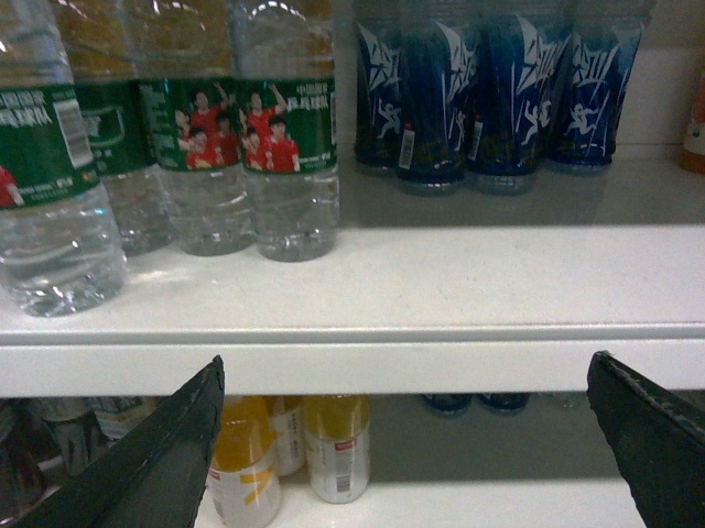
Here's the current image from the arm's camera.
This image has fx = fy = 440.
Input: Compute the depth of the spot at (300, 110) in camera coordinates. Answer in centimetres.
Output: About 25.5 cm
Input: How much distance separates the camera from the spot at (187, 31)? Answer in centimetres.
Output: About 25.1 cm
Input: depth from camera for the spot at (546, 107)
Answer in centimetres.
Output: About 44.9 cm
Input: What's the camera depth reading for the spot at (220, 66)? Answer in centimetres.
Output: About 26.4 cm
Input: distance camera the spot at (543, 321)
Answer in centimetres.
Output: About 24.9 cm
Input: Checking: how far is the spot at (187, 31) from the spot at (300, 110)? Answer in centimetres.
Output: About 7.8 cm
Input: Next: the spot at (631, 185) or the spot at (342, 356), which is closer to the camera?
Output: The spot at (342, 356)
